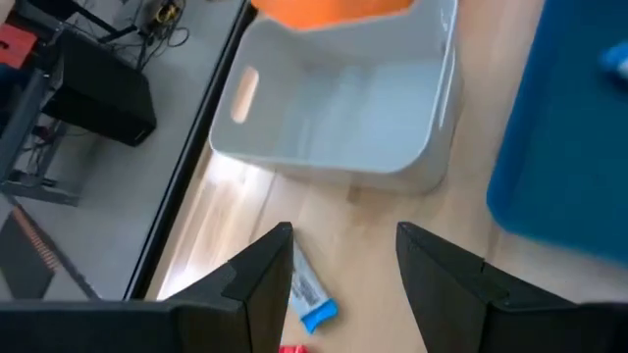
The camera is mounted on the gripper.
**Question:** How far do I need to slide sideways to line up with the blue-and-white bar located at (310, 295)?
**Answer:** 0.016 m left, roughly.

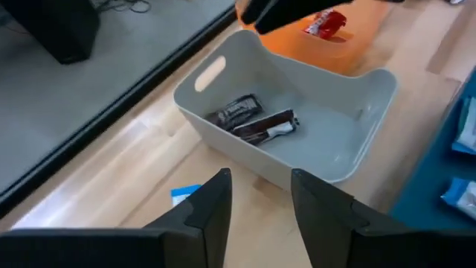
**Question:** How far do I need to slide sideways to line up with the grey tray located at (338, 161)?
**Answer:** 0.099 m right, roughly.

